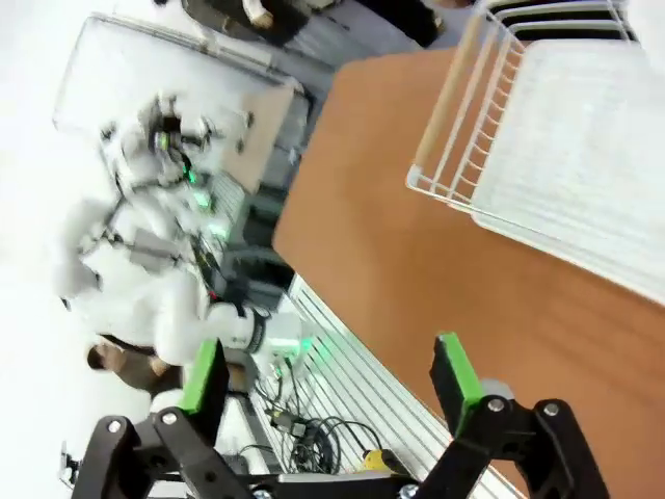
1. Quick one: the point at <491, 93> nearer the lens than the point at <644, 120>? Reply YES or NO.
NO
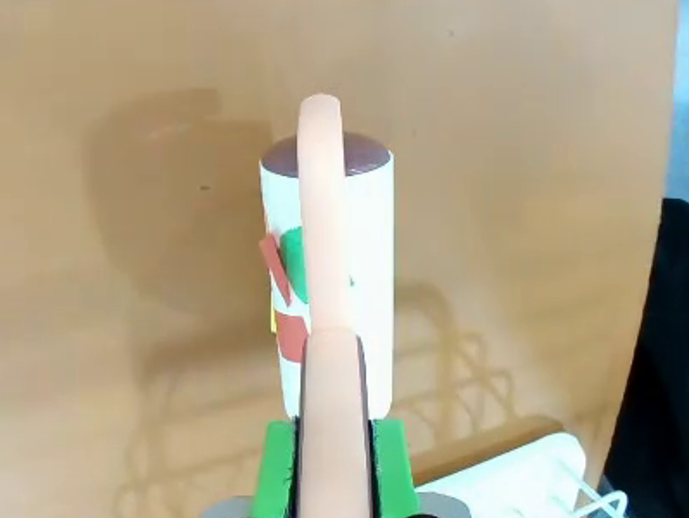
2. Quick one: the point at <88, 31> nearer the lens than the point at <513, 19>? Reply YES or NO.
YES
